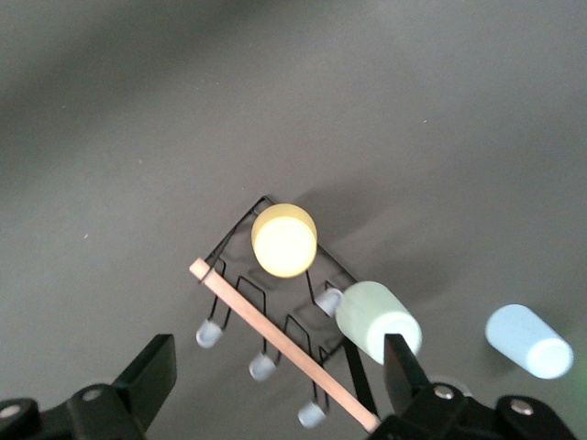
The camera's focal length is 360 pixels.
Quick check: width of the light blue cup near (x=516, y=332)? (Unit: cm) 6 cm
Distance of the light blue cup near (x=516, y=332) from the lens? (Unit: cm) 46 cm
